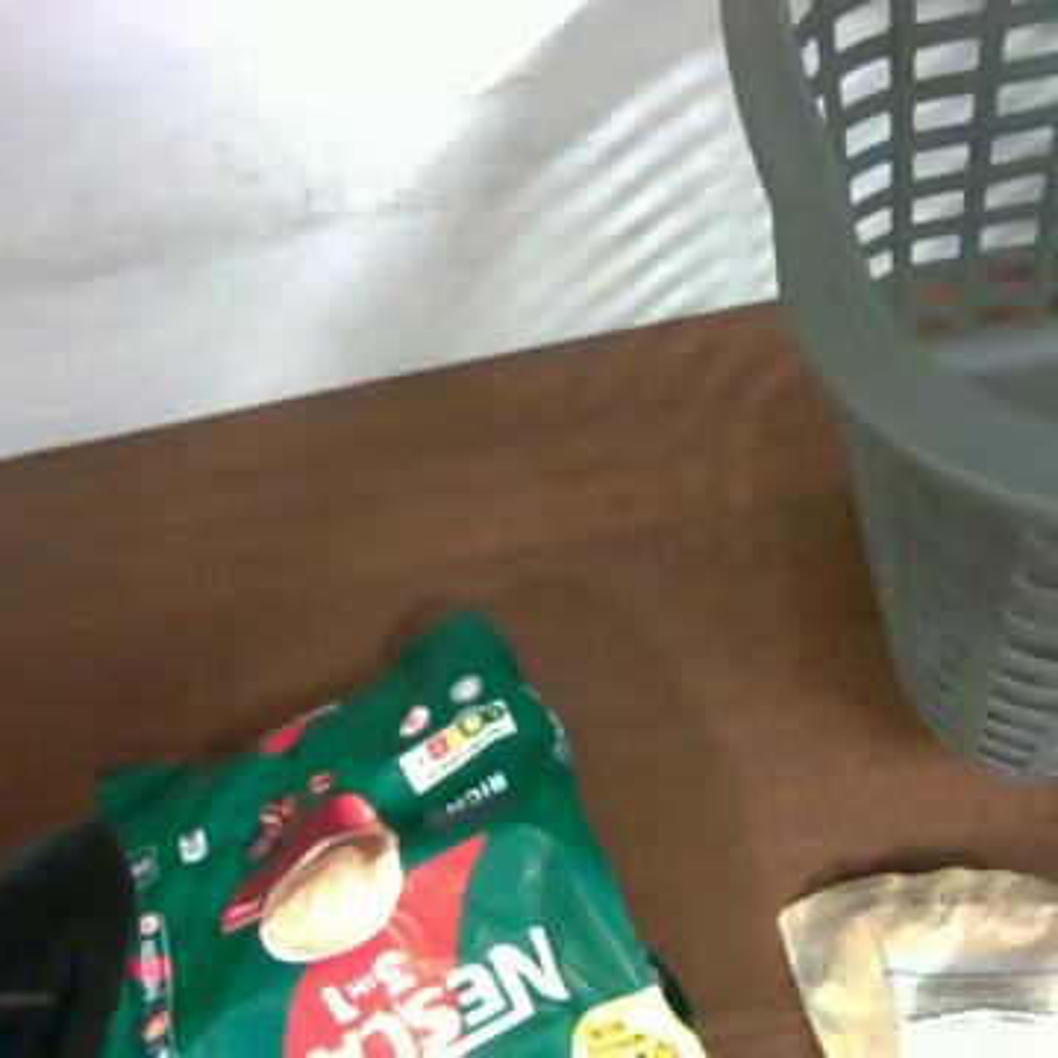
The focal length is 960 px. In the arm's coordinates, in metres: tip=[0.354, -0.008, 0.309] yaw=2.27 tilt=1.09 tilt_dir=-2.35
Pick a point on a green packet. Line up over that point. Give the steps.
Green packet: at (383, 915)
Where the gripper would land: below the picture
Offset right in the picture ≈ -0.137 m
Offset up in the picture ≈ 0.059 m
Picture right, in the arm's axes = (cos(yaw), sin(yaw)) = (cos(2.27), sin(2.27)) = (-0.644, 0.765)
Picture up, in the arm's axes = (-sin(yaw), cos(yaw)) = (-0.765, -0.644)
Move = offset right × picture right + offset up × picture up = -0.137 × (-0.644, 0.765) + 0.059 × (-0.765, -0.644) = (0.043, -0.143) m
Goal = tip + move = (0.354, -0.008) + (0.043, -0.143) = (0.397, -0.151) m
Distance to move = √(0.043² + (-0.143)²) = 0.149 m
Lined up already (within 0.02 m)? 0.149 ≥ 0.02, so no
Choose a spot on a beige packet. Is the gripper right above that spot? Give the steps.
Beige packet: at (944, 968)
Where the gripper would land: below the picture
Offset right in the picture ≈ 0.060 m
Offset up in the picture ≈ 0.041 m
Picture right, in the arm's axes = (cos(yaw), sin(yaw)) = (cos(2.27), sin(2.27)) = (-0.644, 0.765)
Picture up, in the arm's axes = (-sin(yaw), cos(yaw)) = (-0.765, -0.644)
Move = offset right × picture right + offset up × picture up = 0.060 × (-0.644, 0.765) + 0.041 × (-0.765, -0.644) = (-0.070, 0.019) m
Goal = tip + move = (0.354, -0.008) + (-0.070, 0.019) = (0.284, 0.011) m
Distance to move = √((-0.070)² + 0.019²) = 0.073 m
Lined up (within 0.02 m)? 0.073 ≥ 0.02, so no
